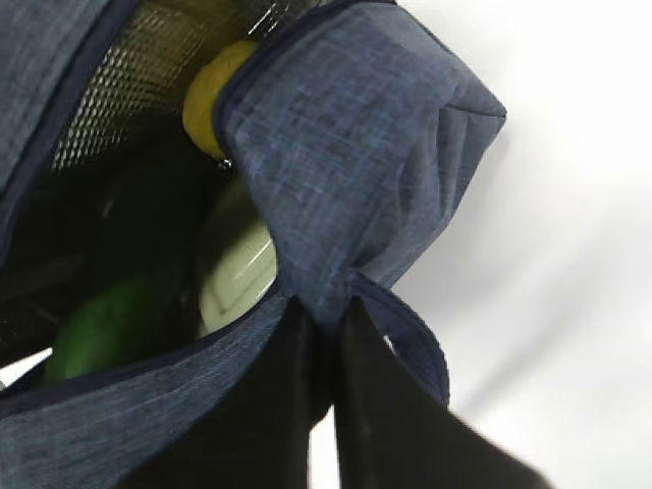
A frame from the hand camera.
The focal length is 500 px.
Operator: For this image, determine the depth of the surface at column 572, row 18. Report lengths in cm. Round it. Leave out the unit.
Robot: 30
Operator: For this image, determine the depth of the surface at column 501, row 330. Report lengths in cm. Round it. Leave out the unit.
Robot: 31
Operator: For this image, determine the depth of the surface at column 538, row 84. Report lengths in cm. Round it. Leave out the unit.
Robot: 30
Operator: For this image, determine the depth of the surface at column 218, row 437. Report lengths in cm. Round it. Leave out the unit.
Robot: 7
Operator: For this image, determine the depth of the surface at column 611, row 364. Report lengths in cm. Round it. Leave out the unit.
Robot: 29
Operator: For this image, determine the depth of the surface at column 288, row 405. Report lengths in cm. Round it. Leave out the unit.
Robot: 7
